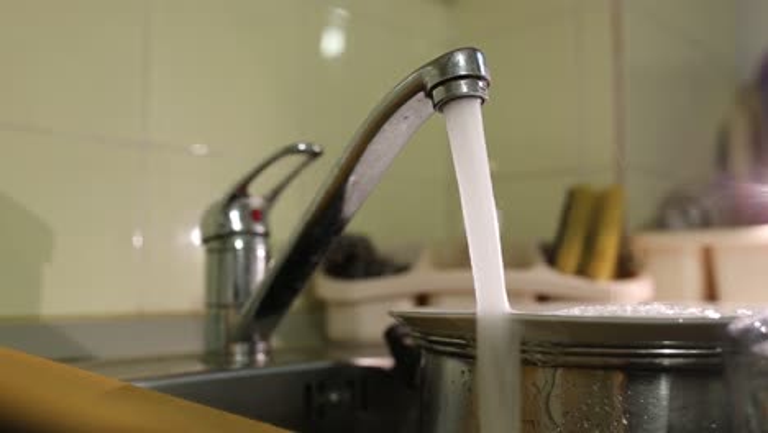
Of the pot rim at column 576, row 332 and the pot handle at column 404, row 355, is the latter farther from the camera? Return a boolean.
true
Could you estimate how far the chrome faucet at column 360, row 179 is from the camera? Don't use digits.
eighty-two centimetres
What's the depth to the white container at column 453, row 291? Don't use digits.
one hundred eight centimetres
Could you estimate how far the faucet lever handle at column 266, row 164 is from the camera? Don't use digits.
ninety-two centimetres
Check whether pixel column 176, row 297 lies at a greater depth than pixel column 757, row 146. Return a boolean.
false
